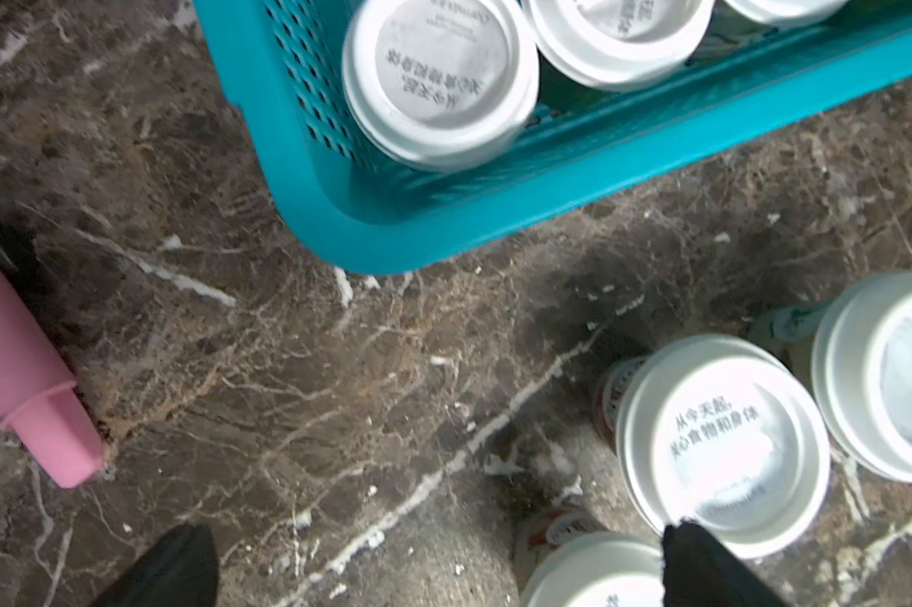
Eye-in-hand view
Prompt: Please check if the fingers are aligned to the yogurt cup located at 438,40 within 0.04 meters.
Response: no

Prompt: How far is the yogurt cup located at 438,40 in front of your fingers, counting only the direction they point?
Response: 133 millimeters

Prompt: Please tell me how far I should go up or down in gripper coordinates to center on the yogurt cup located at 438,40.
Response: 69 millimeters up

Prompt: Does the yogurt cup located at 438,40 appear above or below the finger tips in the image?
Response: above

